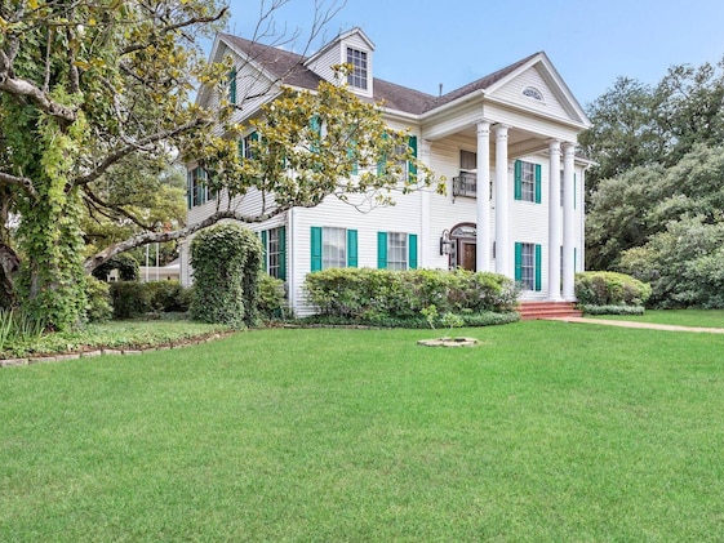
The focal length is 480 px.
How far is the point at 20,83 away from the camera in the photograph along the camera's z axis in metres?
6.61

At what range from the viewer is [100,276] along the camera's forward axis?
18894 mm

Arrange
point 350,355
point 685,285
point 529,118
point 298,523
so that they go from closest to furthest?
point 298,523 < point 350,355 < point 529,118 < point 685,285

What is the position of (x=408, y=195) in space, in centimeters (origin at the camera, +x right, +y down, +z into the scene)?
(137, -223, 1415)

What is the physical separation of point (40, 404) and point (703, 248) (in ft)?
63.2

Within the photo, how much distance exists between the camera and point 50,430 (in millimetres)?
4034

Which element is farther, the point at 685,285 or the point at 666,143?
the point at 666,143

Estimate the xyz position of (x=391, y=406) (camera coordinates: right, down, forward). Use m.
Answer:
(0.28, 1.26, 4.49)

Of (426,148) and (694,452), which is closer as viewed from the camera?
(694,452)

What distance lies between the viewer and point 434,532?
2.42 meters

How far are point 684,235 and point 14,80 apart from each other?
761 inches

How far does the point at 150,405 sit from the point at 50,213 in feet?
15.4

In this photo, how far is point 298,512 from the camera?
2.62 metres

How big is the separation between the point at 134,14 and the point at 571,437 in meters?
8.69

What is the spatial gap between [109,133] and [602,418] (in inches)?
379

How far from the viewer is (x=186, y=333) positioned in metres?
8.79

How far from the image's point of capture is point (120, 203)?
1441 centimetres

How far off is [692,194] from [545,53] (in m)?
11.6

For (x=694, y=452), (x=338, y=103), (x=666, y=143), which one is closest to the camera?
(x=694, y=452)

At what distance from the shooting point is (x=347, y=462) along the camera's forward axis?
327 centimetres

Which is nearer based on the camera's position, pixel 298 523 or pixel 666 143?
pixel 298 523

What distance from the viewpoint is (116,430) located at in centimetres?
401

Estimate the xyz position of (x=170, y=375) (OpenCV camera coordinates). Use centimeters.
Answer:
(-230, 126, 592)
